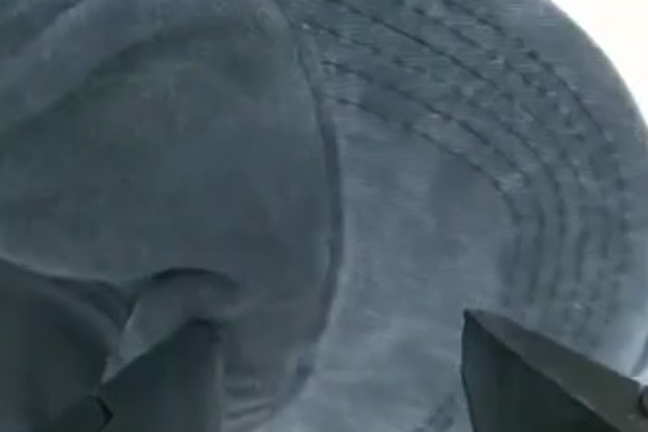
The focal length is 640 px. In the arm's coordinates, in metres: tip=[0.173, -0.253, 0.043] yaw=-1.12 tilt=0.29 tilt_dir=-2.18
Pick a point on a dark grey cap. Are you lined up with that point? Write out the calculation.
Dark grey cap: at (236, 116)
Where the gripper would land: (319, 271)
Offset right in the picture ≈ -0.014 m
Offset up in the picture ≈ 0.033 m
Picture right, in the arm's axes = (cos(yaw), sin(yaw)) = (cos(-1.12), sin(-1.12)) = (0.436, -0.900)
Picture up, in the arm's axes = (-sin(yaw), cos(yaw)) = (0.900, 0.436)
Move = offset right × picture right + offset up × picture up = -0.014 × (0.436, -0.900) + 0.033 × (0.900, 0.436) = (0.024, 0.027) m
Target = tip + move = (0.173, -0.253) + (0.024, 0.027) = (0.197, -0.226) m
Length of the move = √(0.024² + 0.027²) = 0.036 m
Lined up (within 0.02 m)? 0.036 ≥ 0.02, so no
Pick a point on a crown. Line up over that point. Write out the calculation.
Crown: at (171, 295)
Where the gripper would land: (319, 271)
Offset right in the picture ≈ -0.027 m
Offset up in the picture ≈ 0.005 m (as if seen from straight overhead; perspective puts the point's pixel below the landing spot)
Picture right, in the arm's axes = (cos(yaw), sin(yaw)) = (cos(-1.12), sin(-1.12)) = (0.436, -0.900)
Picture up, in the arm's axes = (-sin(yaw), cos(yaw)) = (0.900, 0.436)
Move = offset right × picture right + offset up × picture up = -0.027 × (0.436, -0.900) + 0.005 × (0.900, 0.436) = (-0.007, 0.026) m
Target = tip + move = (0.173, -0.253) + (-0.007, 0.026) = (0.166, -0.227) m
Length of the move = √((-0.007)² + 0.026²) = 0.027 m
Lined up to begin with (within 0.02 m)? 0.027 ≥ 0.02, so no
